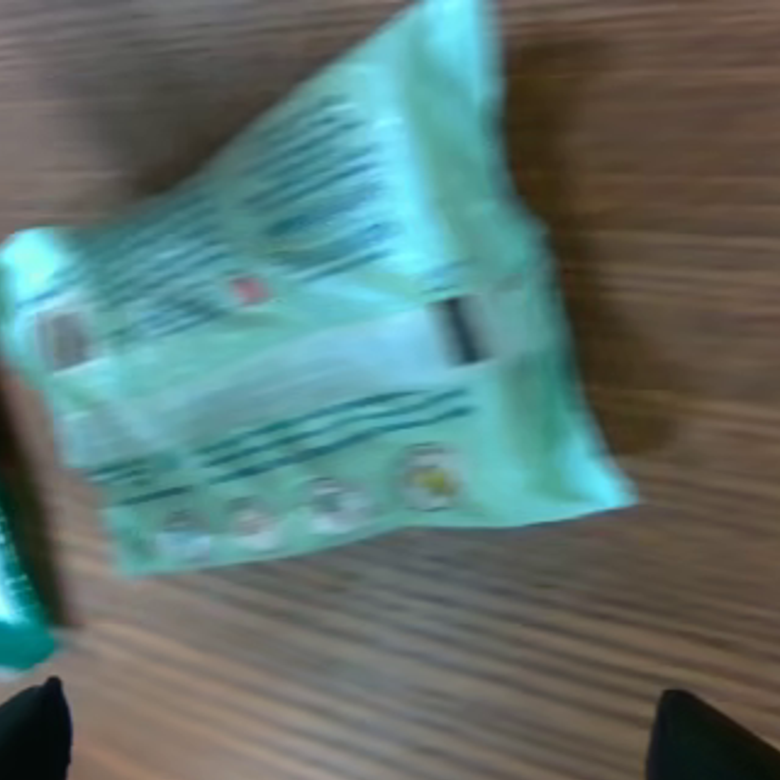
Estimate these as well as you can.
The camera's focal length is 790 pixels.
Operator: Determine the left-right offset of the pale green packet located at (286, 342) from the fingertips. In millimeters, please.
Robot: Left: 12 mm
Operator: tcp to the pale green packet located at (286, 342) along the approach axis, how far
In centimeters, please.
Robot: 5.6 cm
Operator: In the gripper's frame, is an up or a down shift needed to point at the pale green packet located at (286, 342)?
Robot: Up
